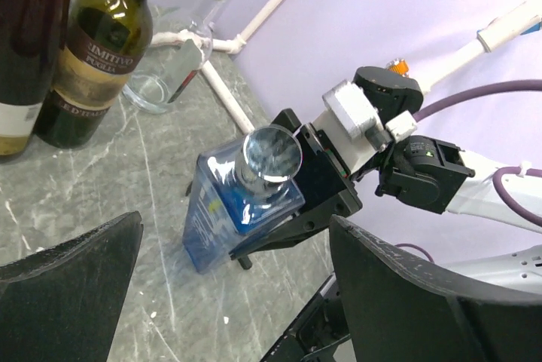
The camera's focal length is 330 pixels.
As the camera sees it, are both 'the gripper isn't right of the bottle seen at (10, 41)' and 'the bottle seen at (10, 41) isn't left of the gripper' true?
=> no
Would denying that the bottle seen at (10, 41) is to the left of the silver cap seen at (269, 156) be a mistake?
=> yes
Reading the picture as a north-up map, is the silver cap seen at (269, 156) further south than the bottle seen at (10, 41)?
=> yes
